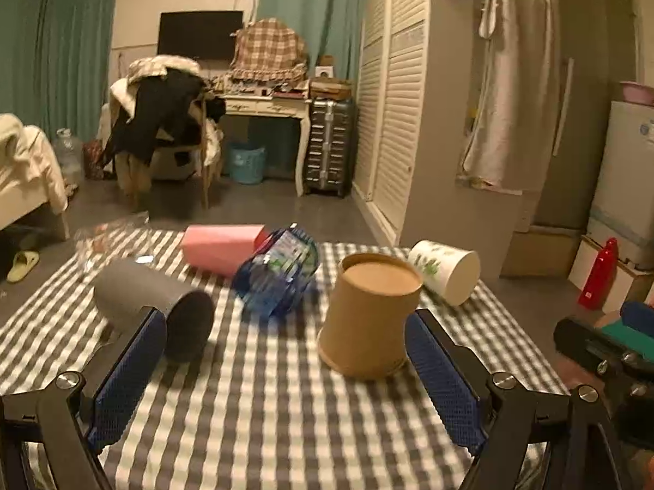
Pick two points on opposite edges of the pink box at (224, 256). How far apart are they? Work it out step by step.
True size ≈ 6.0 cm
Opposite edges: (224, 225), (224, 276)
Size in the image = 276 - 225 = 51 px
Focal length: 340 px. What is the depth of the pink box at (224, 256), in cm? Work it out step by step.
Distance from the camera = focal length * true size / size in the image = 340 * 6.0 / 51 = 40.0 cm
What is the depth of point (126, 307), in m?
0.25
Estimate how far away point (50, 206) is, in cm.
134.0
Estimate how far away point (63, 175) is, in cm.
222.5
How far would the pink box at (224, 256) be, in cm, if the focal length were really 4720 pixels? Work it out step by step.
Distance from the camera = focal length * true size / size in the image = 4720 * 6.0 / 51 = 555.3 cm
